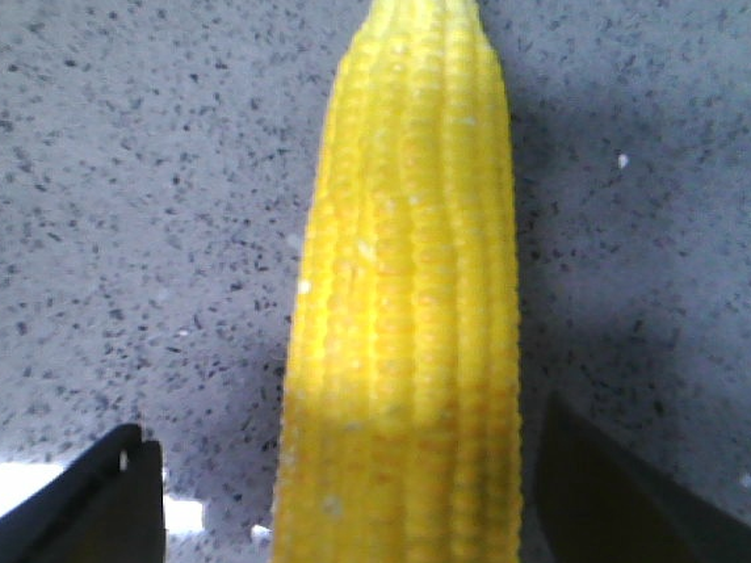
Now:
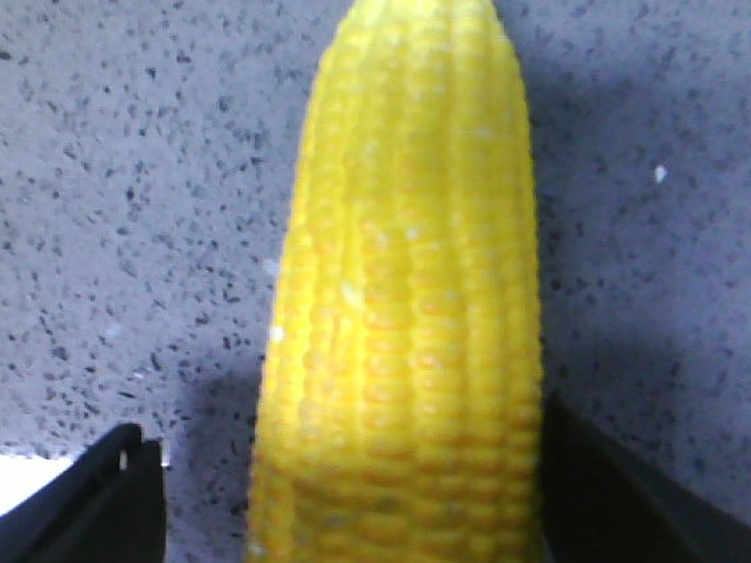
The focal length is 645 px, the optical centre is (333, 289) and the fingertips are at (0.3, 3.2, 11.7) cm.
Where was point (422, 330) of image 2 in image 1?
[421, 275]
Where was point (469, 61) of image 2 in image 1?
[459, 63]
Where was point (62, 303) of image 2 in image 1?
[118, 272]
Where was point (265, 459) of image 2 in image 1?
[296, 386]
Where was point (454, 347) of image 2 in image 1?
[447, 289]
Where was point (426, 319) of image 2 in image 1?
[424, 267]
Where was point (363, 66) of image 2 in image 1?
[374, 69]
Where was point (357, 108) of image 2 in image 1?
[370, 102]
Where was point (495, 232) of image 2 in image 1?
[480, 200]
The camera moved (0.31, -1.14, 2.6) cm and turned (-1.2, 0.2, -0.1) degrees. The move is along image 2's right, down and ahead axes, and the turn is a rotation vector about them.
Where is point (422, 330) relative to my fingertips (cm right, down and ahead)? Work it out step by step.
Same point in image 1: (421, 275)
Lens distortion: small
With the camera's turn undone = (421, 275) rotated by (1.2, -0.2, 0.1) degrees = (419, 262)
Parallax in y = 262 - 330 = -68 px
Pixels from centre = 262 - 289 = -27 px
Depth = (focal length * move down - pixels from centre * move ahead) / parallax = (645 * (-1.14) - (-27) * 2.6) / (-68) = (-735.3 - (-70.2)) / (-68) = -665.1 / (-68) = 9.8 cm
Right of the camera = (x - centre x) * depth / focal length = (422 - 333) * 9.8 / 645 = 1.4 cm
Down from the camera = (y - centre y) * depth / focal length = (330 - 289) * 9.8 / 645 = 0.6 cm
Offset = (right, down, depth) - fingertips = (1.4, 0.6, 9.8) - (0.3, 3.2, 11.7) = (1.1, -2.6, -1.9) cm
Would the fingertips close on that exact spot? no
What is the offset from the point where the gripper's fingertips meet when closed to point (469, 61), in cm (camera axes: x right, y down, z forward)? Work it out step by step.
Same point in image 1: (459, 63)
Lens distortion: small, but the parallax is too slight for a reliable depth
Depth by eye ≈ 10.9 cm
Right of the camera = (x - centre x) * depth / focal length = (469 - 333) * 10.9 / 645 = 2.3 cm
Down from the camera = (y - centre y) * depth / focal length = (61 - 289) * 10.9 / 645 = -3.9 cm
Offset = (right, down, depth) - fingertips = (2.3, -3.9, 10.9) - (0.3, 3.2, 11.7) = (2.0, -7.1, -0.8) cm
Would the fingertips close on that exact spot? no
